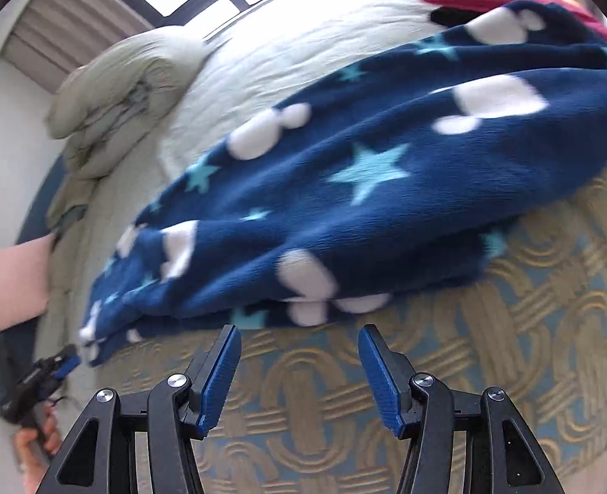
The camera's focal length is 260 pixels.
Query: quick q: the point at (138, 144) farther from cam than the point at (257, 89)?
A: Yes B: No
Result: A
Query: Which is the more distant of the point at (186, 327) and the point at (130, 107)?
A: the point at (130, 107) B: the point at (186, 327)
Result: A
Query: If you measured from the camera, would the point at (119, 108) or the point at (458, 349) be closer?
A: the point at (458, 349) B: the point at (119, 108)
Result: A
Query: Give the depth of the point at (110, 372) relative to the camera.
A: 54.6 centimetres B: 35.3 centimetres C: 84.5 centimetres
Result: B
